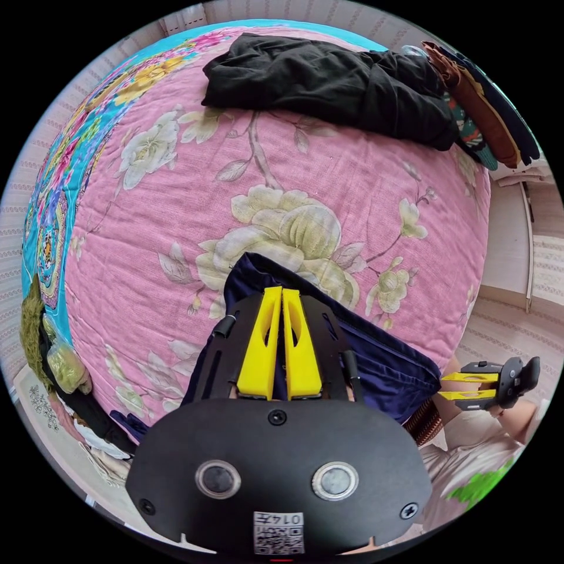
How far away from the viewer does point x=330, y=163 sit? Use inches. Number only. 6.5
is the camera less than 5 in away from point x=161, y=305 no
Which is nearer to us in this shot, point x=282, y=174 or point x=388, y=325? point x=282, y=174
